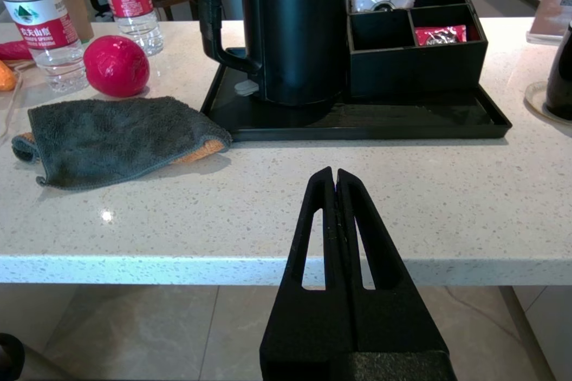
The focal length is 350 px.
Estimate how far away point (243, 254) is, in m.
0.30
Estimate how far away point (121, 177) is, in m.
0.37
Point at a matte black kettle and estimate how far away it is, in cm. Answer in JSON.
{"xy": [295, 61], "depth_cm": 42.5}
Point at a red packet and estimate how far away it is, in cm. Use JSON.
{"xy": [432, 35], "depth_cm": 47.8}
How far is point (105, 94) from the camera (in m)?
0.47
